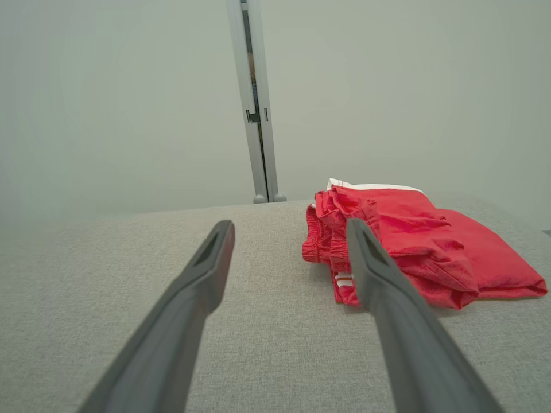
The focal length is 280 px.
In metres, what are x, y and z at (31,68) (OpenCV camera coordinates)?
(-0.694, -0.393, 0.789)

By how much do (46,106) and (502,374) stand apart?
3.763 ft

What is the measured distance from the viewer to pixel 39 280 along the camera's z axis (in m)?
0.382

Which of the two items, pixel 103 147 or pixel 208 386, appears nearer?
pixel 208 386

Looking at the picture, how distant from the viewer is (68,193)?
958 millimetres

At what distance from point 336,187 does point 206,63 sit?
23.79 inches

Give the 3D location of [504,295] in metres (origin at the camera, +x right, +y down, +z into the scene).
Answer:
(0.229, 0.089, 0.276)

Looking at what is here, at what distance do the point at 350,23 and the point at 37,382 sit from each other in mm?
865

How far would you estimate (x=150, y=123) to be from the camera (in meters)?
0.846

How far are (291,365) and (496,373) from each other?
0.538ft

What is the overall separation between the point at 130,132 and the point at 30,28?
36.3 centimetres

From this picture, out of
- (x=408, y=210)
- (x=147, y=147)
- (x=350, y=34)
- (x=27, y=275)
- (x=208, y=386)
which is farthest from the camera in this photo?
(x=147, y=147)

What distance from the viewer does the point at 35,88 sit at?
2.671 ft

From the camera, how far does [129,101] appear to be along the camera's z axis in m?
0.821

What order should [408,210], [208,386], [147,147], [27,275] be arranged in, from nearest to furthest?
1. [208,386]
2. [408,210]
3. [27,275]
4. [147,147]

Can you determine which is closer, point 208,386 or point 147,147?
point 208,386

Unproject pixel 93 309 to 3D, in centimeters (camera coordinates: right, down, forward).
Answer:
(-20.4, 11.6, 32.0)

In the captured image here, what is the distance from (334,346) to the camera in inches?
9.93

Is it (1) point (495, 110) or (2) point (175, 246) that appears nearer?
(2) point (175, 246)

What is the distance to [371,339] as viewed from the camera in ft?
0.835

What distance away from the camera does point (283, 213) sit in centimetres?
49.6

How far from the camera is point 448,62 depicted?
721 millimetres

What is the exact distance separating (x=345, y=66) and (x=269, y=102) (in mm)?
223
